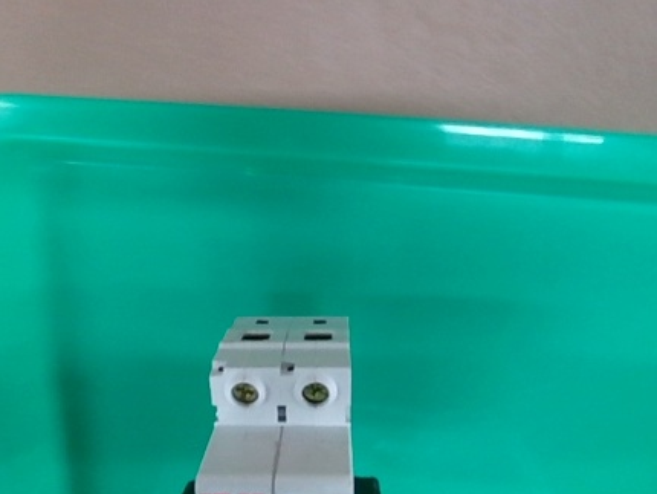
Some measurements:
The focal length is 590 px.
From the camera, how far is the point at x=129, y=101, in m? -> That's 0.195 metres.
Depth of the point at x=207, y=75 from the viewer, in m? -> Roughly 0.211 metres from the viewpoint.
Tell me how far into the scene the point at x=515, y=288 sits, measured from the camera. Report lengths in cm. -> The camera is 22.3 centimetres from the point at x=515, y=288.
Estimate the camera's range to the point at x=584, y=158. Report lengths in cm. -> About 19.2 centimetres from the camera.
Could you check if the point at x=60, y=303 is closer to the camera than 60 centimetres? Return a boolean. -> true
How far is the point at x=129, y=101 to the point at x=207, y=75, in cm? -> About 3.0 centimetres, straight-line.
